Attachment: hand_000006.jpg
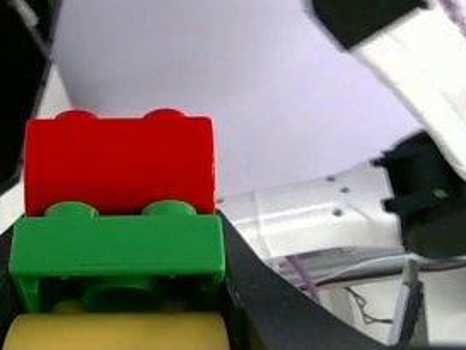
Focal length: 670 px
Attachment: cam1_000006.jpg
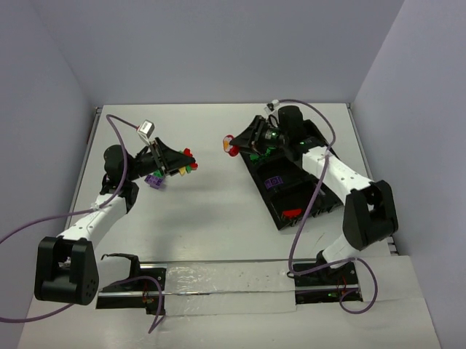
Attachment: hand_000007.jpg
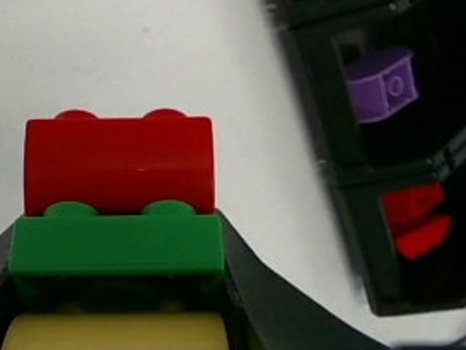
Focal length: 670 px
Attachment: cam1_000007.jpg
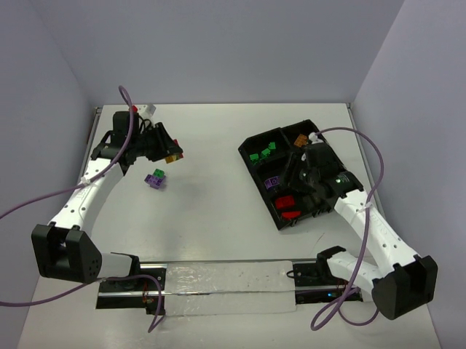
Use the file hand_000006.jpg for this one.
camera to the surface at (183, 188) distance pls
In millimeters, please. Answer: 108 mm.
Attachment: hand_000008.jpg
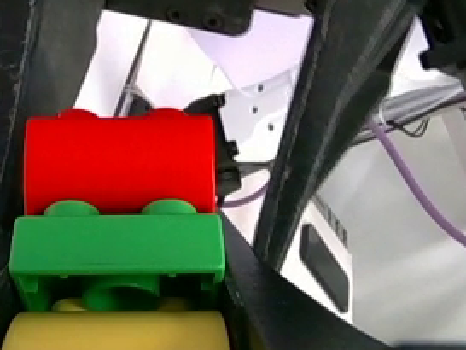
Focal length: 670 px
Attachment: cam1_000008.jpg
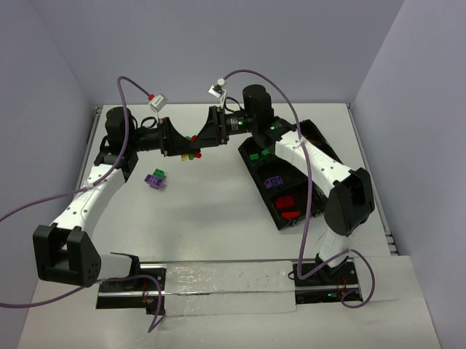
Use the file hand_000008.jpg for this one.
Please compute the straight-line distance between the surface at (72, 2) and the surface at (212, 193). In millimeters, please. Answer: 62 mm.
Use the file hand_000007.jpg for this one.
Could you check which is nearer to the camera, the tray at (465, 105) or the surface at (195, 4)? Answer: The surface at (195, 4).
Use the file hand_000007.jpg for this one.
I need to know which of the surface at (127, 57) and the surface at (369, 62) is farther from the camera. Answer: The surface at (369, 62).
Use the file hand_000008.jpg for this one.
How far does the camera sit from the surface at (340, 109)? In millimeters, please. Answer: 127 mm.
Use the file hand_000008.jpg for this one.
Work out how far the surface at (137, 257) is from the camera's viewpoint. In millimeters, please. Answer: 94 mm.
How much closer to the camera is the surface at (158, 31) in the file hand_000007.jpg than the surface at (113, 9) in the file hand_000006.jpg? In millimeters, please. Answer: 416 mm.
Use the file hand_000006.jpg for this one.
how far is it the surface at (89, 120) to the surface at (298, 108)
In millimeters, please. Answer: 776 mm.
